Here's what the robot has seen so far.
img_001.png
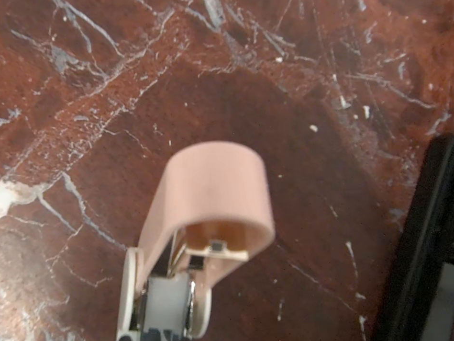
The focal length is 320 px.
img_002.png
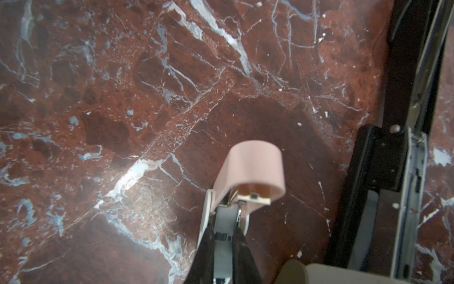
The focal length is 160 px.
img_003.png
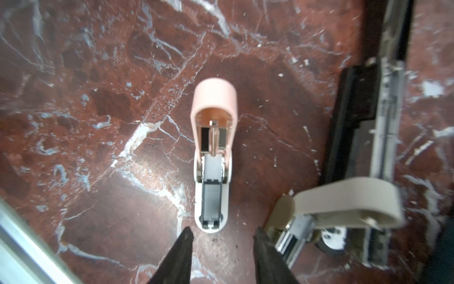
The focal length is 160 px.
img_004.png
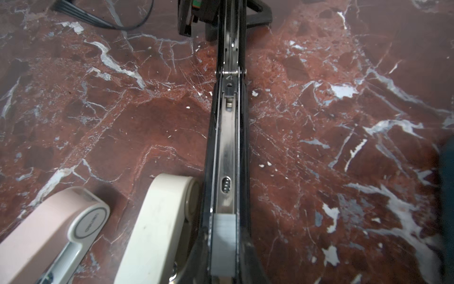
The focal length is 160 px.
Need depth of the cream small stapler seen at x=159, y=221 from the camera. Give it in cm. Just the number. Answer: 8.9
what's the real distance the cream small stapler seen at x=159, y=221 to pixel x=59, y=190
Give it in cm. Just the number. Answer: 11.6
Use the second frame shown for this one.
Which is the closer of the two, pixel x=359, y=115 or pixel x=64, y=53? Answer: pixel x=64, y=53
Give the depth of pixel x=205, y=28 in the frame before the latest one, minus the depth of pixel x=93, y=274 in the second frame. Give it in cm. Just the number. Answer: 2.9
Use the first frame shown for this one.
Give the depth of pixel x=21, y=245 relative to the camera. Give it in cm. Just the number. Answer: 10.7
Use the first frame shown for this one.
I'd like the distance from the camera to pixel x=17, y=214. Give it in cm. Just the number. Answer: 10.7
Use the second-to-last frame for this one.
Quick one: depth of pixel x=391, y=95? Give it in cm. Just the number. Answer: 11.4
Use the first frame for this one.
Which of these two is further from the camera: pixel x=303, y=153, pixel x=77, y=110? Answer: pixel x=303, y=153
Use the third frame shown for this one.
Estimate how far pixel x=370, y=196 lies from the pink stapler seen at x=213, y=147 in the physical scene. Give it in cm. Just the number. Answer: 8.5
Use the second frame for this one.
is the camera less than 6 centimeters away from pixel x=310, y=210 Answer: no
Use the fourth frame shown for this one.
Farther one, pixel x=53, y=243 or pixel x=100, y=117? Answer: pixel x=100, y=117
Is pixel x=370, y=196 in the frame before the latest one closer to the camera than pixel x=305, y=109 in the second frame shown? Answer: yes
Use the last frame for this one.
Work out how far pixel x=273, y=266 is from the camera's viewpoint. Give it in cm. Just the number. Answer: 10.3
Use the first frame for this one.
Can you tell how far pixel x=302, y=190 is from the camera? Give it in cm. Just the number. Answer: 14.7
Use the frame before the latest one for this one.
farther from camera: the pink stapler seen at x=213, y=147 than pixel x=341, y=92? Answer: no
